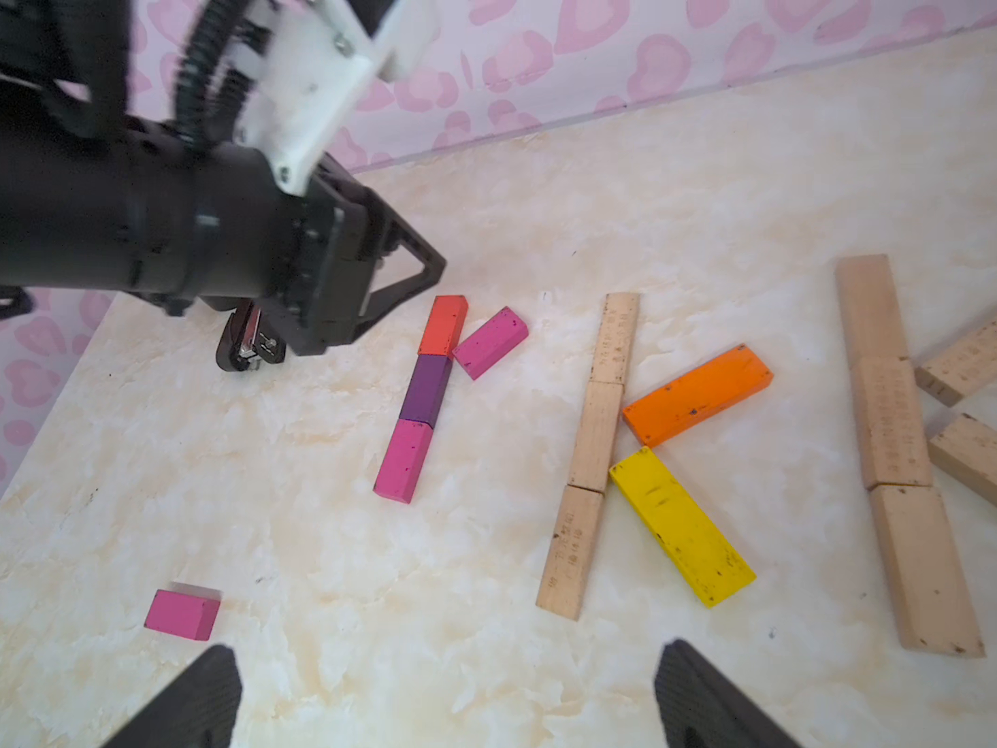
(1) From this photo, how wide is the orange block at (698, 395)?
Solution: 3 centimeters.
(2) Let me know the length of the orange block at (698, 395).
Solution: 9 centimeters.
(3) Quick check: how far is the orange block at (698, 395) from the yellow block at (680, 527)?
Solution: 9 centimeters.
